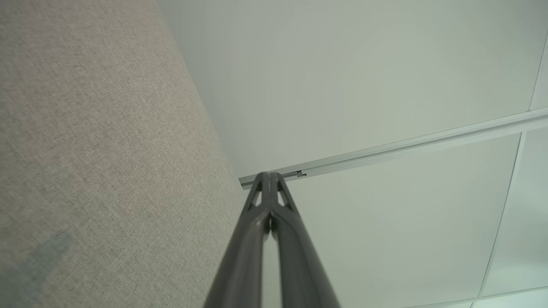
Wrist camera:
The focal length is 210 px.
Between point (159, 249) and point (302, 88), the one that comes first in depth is point (159, 249).
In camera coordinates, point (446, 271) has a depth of 0.73 metres.
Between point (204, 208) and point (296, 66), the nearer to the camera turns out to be point (204, 208).
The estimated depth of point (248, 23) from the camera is 0.51 metres.
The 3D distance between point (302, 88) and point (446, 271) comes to 0.85 metres.
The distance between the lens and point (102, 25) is 0.19 metres.
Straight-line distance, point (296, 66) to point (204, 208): 0.42 metres.
